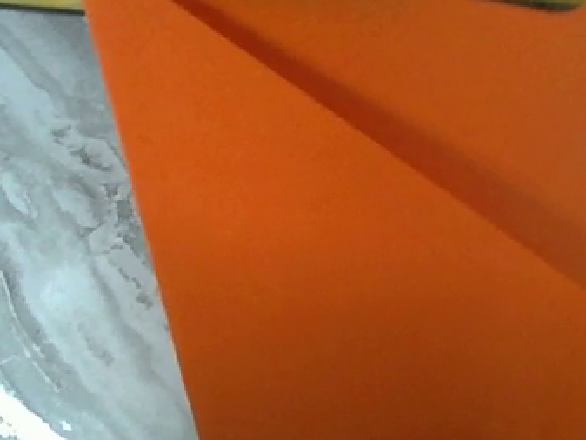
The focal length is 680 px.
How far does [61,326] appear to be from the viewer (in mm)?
123

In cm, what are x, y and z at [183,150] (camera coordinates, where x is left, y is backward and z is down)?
(1.6, -10.1, -1.0)

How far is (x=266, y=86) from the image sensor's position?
0.325ft

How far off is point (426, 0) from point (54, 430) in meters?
0.096

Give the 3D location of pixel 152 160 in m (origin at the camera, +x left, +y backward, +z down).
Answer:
(0.021, -0.101, -0.009)

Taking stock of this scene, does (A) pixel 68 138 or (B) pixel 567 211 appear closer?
(B) pixel 567 211

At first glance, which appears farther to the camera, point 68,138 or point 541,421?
point 68,138

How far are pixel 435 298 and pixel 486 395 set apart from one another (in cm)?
1.7

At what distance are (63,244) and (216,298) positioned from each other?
37 mm

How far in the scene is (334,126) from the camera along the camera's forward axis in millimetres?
101

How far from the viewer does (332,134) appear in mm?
101

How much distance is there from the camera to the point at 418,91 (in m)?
0.102

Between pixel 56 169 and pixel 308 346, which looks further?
pixel 56 169

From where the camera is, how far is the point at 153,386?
119mm

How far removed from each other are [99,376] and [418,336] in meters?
0.057

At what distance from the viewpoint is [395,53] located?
10.2cm

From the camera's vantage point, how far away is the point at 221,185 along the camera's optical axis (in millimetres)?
102

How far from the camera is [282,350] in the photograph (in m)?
0.105

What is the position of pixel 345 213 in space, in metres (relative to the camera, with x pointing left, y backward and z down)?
(-0.008, -0.102, -0.001)
